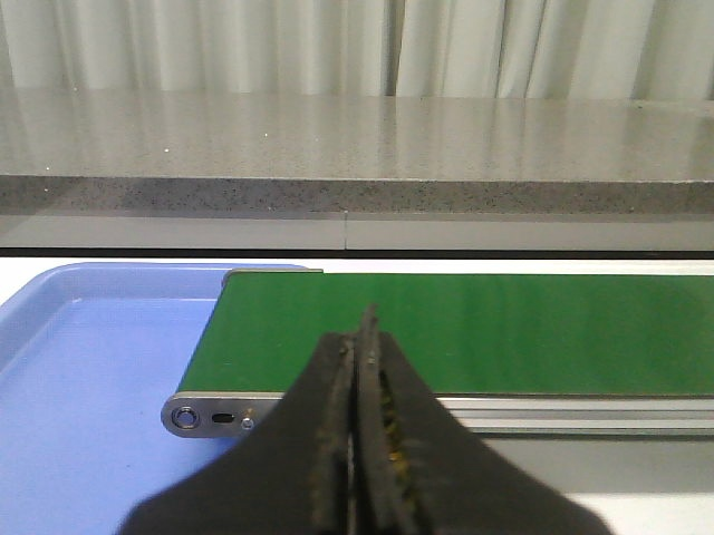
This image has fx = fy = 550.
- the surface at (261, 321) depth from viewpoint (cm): 37.1
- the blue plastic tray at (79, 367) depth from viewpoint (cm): 42.3
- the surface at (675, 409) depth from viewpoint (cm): 30.6
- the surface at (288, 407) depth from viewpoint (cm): 8.5
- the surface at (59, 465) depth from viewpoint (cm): 33.5
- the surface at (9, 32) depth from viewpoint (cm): 105.4
